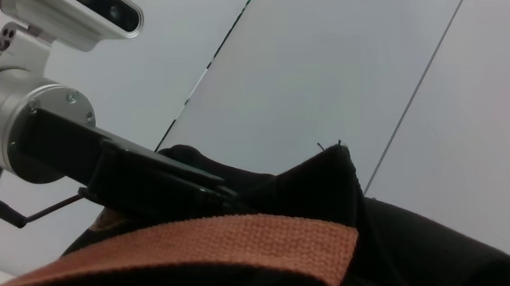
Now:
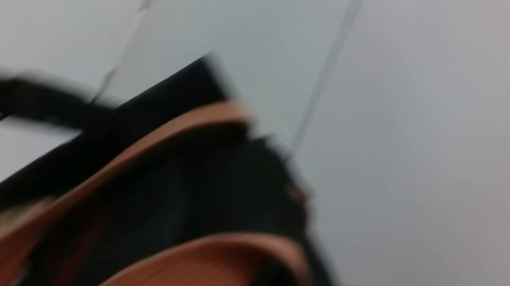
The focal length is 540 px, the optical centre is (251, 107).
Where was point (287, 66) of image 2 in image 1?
[358, 137]
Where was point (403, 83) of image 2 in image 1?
[476, 171]
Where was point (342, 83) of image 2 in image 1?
[413, 162]
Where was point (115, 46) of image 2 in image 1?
[192, 95]
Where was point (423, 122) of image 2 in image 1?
[495, 214]
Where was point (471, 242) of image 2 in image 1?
out of view
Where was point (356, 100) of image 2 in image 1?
[426, 181]
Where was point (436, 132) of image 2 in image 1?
[507, 226]
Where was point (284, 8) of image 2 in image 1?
[360, 80]
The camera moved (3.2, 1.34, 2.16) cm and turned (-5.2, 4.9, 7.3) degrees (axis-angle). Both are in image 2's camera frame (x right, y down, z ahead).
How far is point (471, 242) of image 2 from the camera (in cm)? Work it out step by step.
In image 1: out of view, so can't triangulate
Depth: about 55.3 cm
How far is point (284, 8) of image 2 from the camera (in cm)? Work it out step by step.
In image 1: (360, 80)
Lens distortion: small
Corrected for the turn = (360, 80) rotated by (5.2, -4.9, -7.3) degrees = (306, 21)
Disparity in x = 306 - 284 = 22 px
Pixels from centre = 306 - 251 = 55 px
Depth = (focal length * move right - pixels from centre * move ahead) / disparity = (540 * 3.2 - 55 * 2.16) / 22 = (1728 - 118.8) / 22 = 1609.2 / 22 = 73.1 cm
